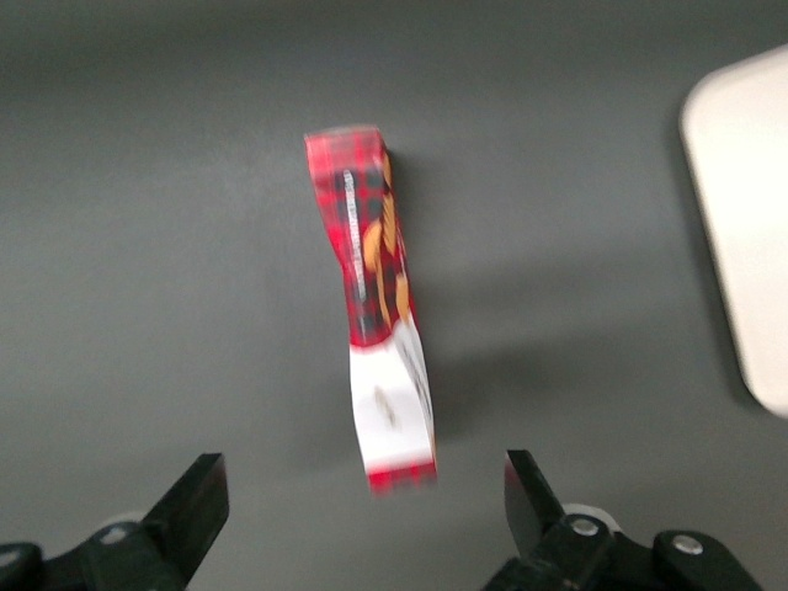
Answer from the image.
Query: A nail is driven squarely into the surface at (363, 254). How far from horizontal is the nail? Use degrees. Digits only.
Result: 62
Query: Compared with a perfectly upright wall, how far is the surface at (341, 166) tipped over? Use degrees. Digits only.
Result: 80
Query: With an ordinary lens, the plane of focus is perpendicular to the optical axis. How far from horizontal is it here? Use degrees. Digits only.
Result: 7
